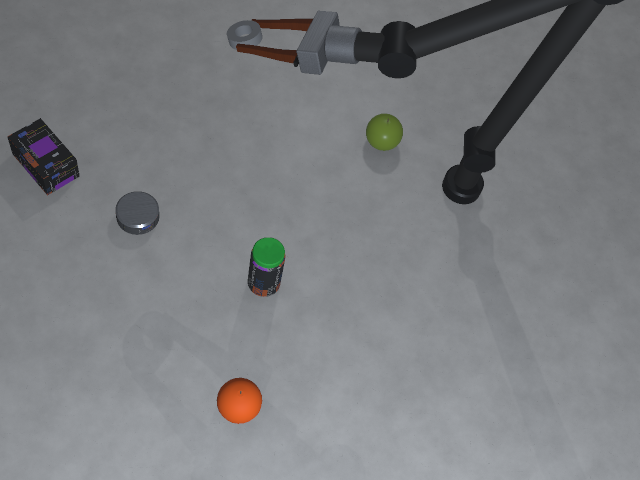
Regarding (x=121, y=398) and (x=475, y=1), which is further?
(x=475, y=1)

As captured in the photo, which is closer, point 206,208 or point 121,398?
point 121,398

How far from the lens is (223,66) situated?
2.048 m

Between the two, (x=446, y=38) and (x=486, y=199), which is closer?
(x=446, y=38)

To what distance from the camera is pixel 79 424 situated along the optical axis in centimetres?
161.2

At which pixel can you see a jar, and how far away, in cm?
(266, 266), 166.9 cm

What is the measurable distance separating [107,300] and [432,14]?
1.058 meters

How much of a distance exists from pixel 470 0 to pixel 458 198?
0.603 meters

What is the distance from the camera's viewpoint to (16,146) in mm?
1803

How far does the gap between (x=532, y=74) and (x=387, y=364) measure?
60.0cm

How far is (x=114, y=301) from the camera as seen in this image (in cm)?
173.5

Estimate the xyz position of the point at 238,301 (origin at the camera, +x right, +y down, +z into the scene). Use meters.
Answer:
(-0.158, 0.119, 1.767)

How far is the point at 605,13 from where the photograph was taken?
7.488 feet

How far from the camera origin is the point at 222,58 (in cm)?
205.9

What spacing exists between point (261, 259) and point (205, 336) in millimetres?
192

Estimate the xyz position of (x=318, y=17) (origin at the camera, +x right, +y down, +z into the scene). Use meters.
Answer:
(-0.003, -0.386, 1.579)

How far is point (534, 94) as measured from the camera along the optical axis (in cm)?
164.4

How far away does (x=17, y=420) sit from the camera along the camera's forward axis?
1601 mm
